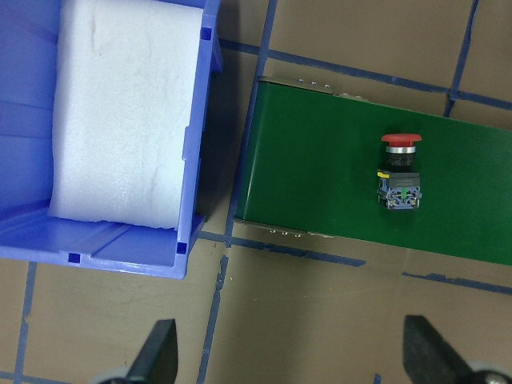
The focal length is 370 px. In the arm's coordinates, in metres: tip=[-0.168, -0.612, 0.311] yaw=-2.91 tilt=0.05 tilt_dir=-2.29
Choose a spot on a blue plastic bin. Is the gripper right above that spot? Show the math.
Blue plastic bin: pixel (33, 236)
Going straight down, the gripper lands at: (261, 227)
Offset right in the picture: about -0.230 m
Offset up in the picture: about 0.002 m
Picture right, in the arm's axes = (cos(yaw), sin(yaw)) = (cos(-2.91), sin(-2.91)) = (-0.973, -0.230)
Picture up, in the arm's axes = (-sin(yaw), cos(yaw)) = (0.230, -0.973)
Move = offset right * picture right + offset up * picture up = -0.230 * (-0.973, -0.230) + 0.002 * (0.230, -0.973) = (0.224, 0.051) m
New position = tip + move = (-0.168, -0.612) + (0.224, 0.051) = (0.056, -0.561) m
Distance to move = sqrt(0.224^2 + 0.051^2) = 0.230 m
Lined up (within 0.02 m)? 0.230 >= 0.02, so no
